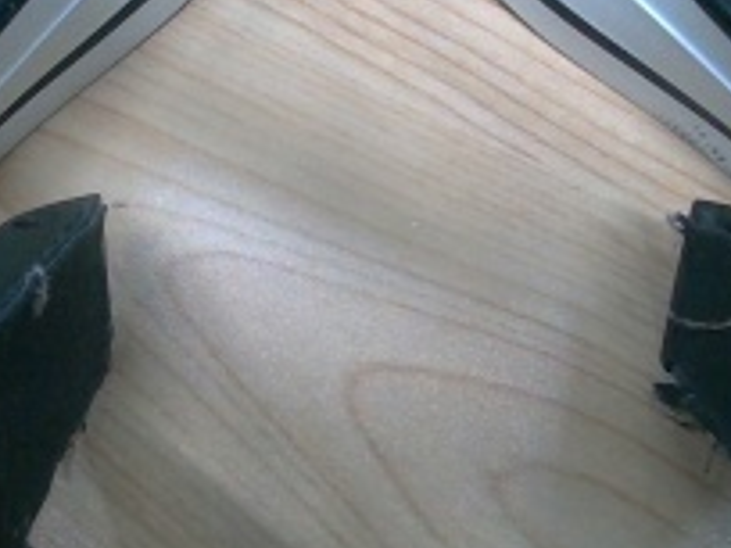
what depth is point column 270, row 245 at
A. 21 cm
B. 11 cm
B
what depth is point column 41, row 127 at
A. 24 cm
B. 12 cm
B
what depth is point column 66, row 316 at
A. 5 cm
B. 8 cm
B
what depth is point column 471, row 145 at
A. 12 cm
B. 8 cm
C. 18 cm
A
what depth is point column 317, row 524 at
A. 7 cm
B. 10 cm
B
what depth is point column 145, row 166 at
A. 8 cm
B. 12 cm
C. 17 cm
B
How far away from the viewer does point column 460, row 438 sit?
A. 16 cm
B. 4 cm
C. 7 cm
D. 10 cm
D
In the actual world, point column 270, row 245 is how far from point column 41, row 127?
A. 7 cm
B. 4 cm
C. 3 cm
B
